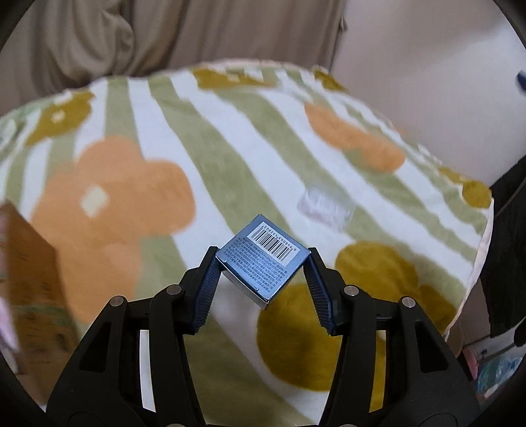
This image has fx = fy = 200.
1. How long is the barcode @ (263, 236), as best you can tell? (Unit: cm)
2.4 cm
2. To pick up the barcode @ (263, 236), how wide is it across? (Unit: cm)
1.2 cm
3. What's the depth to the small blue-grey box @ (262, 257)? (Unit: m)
0.096 m
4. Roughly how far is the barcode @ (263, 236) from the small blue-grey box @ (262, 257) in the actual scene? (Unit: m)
0.012 m
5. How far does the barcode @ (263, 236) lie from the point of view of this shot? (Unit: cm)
10.3 cm
